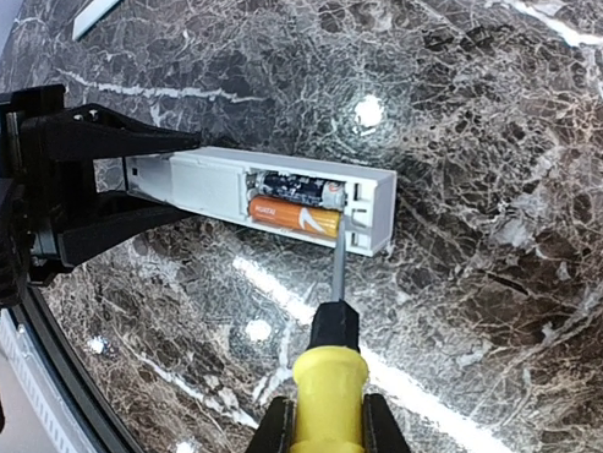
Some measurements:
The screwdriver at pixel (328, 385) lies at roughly 8.8 centimeters from the camera.
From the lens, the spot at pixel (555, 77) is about 13.5 centimeters away.
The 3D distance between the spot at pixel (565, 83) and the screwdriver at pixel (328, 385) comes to 13.9 centimeters.
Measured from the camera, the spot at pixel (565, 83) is 13.3 centimeters away.
